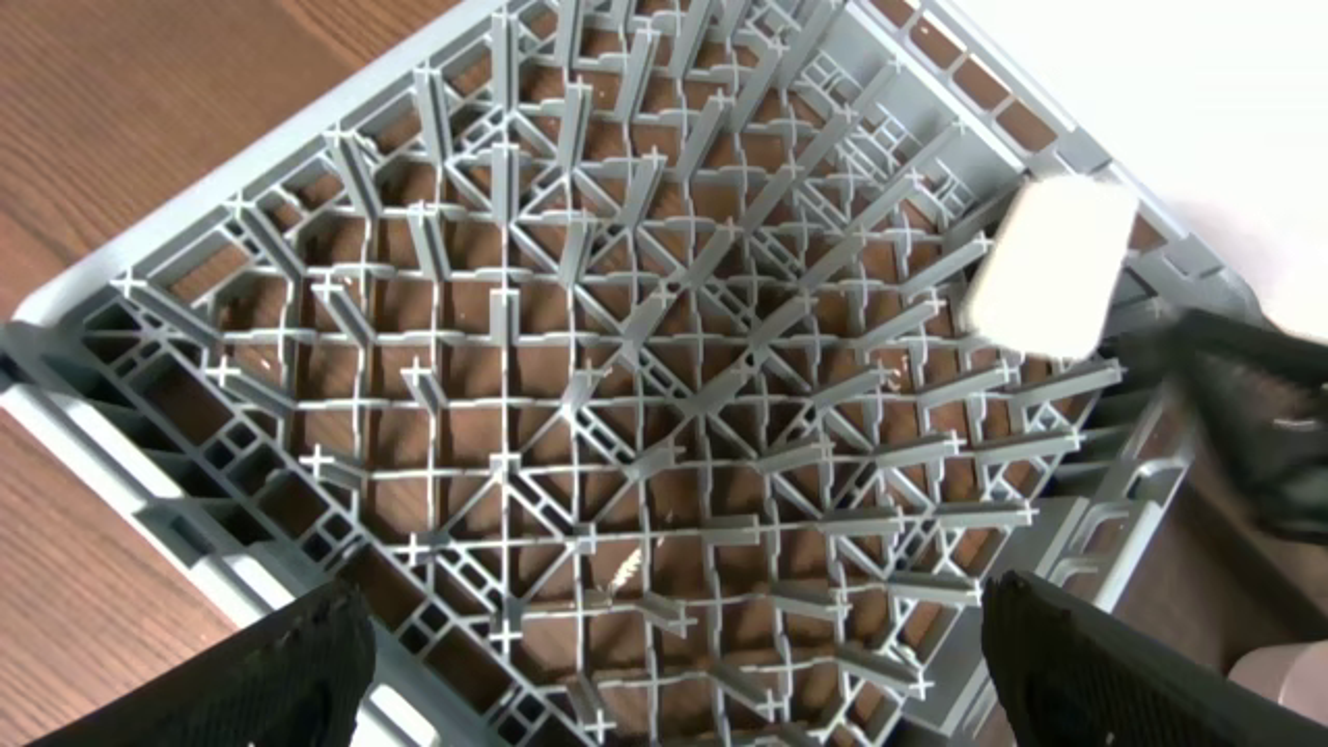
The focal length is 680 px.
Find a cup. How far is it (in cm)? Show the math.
Location: (1055, 258)
Edge pixels: (990, 245), (1115, 283)
Size in pixels = sqrt((1115 - 990)^2 + (283 - 245)^2) = 131 px
Real size ≈ 6.9 cm
Depth = focal length * real size / size in pixels = 680 * 6.9 / 131 = 35.8 cm
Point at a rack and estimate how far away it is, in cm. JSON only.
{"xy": [125, 395], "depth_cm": 33.4}
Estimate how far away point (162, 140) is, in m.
0.382
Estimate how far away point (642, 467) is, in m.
0.385
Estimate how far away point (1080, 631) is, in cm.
7.0
